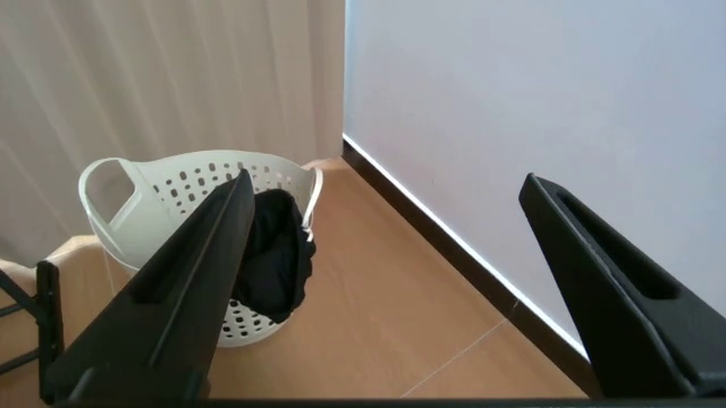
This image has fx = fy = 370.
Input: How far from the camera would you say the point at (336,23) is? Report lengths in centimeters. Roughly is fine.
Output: 106 cm.
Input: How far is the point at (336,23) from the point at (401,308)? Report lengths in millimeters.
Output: 814 mm.
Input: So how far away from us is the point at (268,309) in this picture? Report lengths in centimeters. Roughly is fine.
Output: 59 cm.
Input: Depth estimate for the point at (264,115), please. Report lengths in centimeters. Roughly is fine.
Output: 114 cm.
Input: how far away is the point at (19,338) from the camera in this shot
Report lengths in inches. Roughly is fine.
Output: 34 in.
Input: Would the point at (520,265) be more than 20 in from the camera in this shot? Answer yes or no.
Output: Yes.
